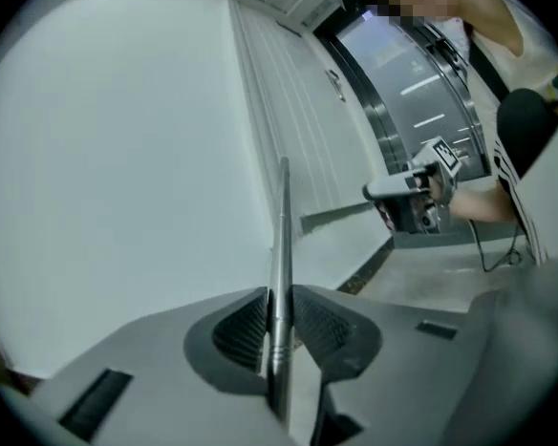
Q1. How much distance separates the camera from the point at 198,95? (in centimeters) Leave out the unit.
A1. 26.7

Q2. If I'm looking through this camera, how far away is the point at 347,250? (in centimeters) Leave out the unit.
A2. 51.8

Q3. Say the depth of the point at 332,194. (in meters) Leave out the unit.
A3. 0.550

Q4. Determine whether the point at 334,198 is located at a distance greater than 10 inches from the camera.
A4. yep

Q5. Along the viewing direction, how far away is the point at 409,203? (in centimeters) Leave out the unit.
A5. 18.2

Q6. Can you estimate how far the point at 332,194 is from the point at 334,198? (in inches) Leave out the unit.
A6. 0.7

